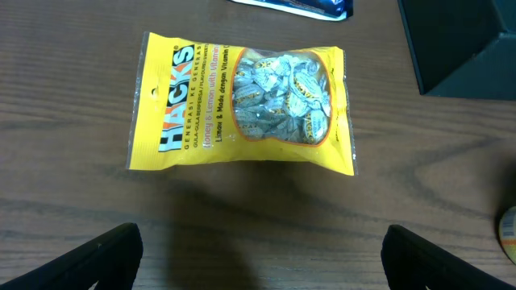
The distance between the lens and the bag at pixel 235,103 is 18.6 centimetres.
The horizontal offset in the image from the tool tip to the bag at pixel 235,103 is 1.7 centimetres to the left.
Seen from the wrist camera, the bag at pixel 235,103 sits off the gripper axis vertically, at 1.7 centimetres up.
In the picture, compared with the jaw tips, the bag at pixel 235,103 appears higher.
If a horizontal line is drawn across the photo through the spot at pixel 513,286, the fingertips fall above it.
